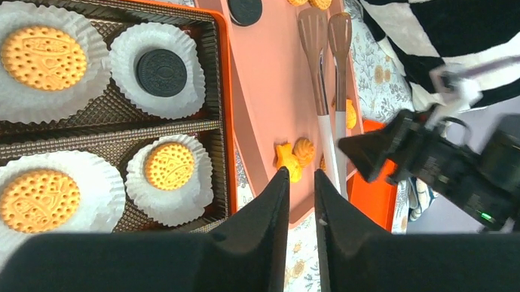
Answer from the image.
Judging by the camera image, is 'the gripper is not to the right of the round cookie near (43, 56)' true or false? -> false
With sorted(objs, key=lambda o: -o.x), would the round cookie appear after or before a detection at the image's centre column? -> after
